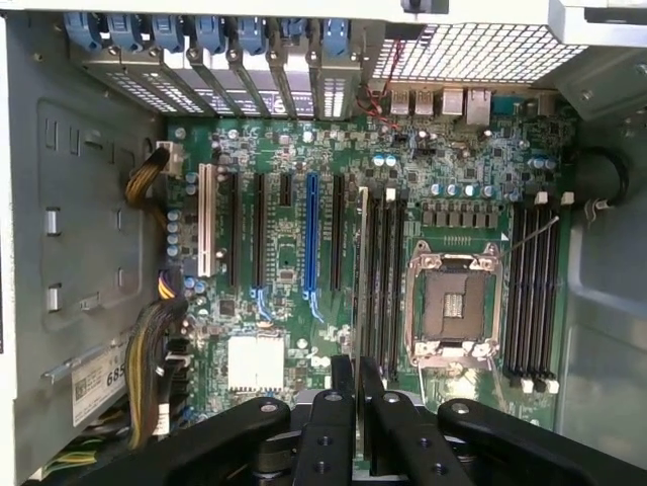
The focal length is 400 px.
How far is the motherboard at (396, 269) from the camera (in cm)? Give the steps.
Real size ≈ 30.7 cm
Edge pixels: (181, 271), (565, 268)
Apparent size = sqrt((565 - 181)^2 + (271 - 268)^2) = 384 px
Distance = focal length * real size / apparent size = 400 * 30.7 / 384 = 32.0 cm
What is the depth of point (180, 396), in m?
0.32
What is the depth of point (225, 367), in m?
0.33
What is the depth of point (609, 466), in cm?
7.6
